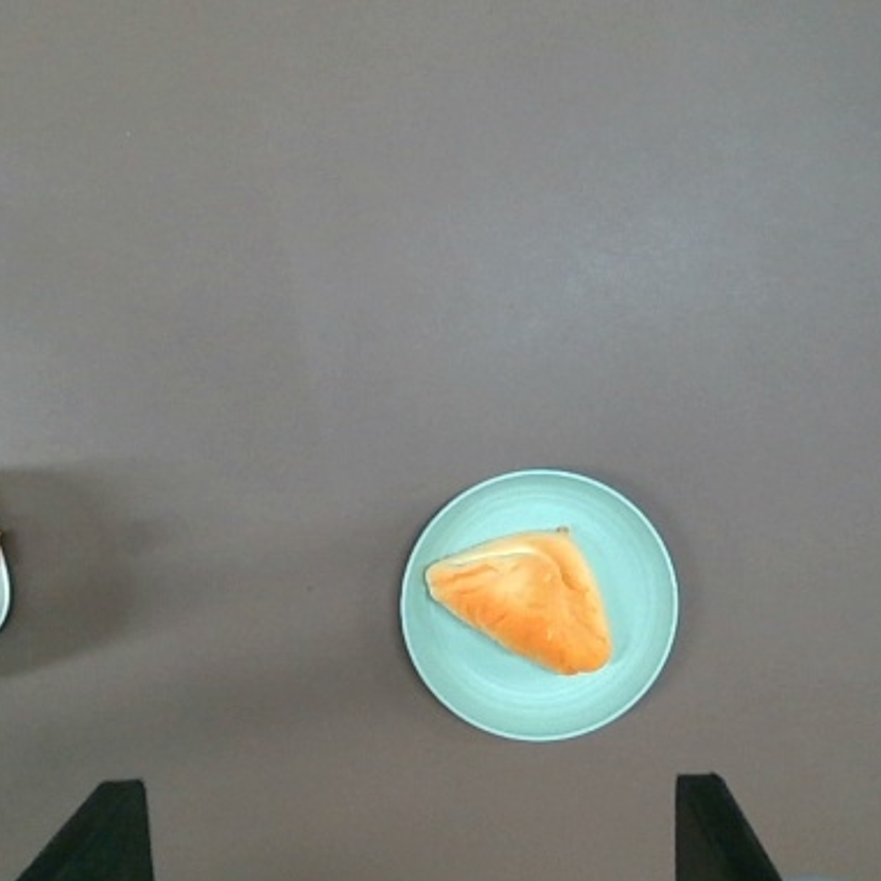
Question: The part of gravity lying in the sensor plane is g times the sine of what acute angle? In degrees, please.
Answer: 4 degrees.

